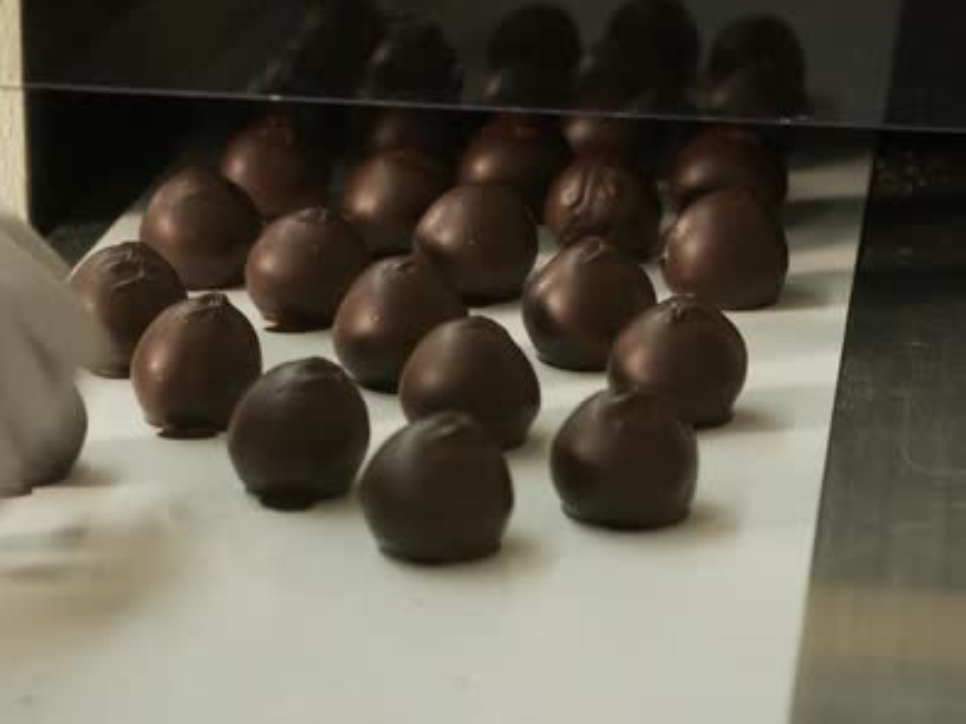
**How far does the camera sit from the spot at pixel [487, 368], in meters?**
0.747

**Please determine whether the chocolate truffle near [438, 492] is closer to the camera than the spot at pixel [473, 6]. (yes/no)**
yes

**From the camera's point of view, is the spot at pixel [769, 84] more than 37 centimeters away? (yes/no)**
yes

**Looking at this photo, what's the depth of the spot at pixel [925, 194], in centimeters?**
93.4

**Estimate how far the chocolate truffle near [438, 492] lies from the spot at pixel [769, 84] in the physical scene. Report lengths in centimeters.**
20.2

